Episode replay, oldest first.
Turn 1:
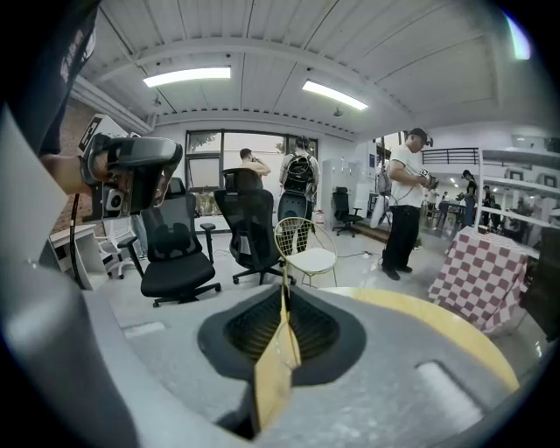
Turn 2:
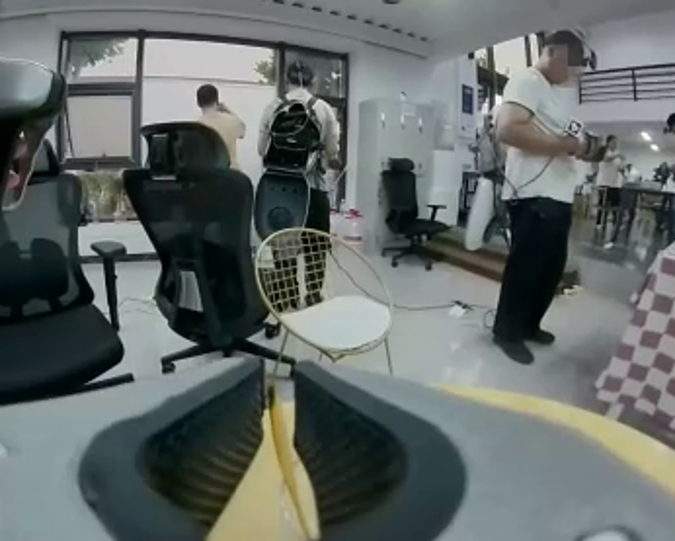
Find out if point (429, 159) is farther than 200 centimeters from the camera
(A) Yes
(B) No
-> A
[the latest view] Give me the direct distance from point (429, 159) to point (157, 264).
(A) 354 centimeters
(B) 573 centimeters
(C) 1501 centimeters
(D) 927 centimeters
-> A
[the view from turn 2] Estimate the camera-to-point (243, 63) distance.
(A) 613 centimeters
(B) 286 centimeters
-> B
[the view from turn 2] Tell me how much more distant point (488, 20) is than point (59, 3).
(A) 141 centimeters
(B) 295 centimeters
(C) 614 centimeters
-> A
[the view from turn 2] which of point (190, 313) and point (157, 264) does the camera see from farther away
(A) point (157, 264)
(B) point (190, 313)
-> A
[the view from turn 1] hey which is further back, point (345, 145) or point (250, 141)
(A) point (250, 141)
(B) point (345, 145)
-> B
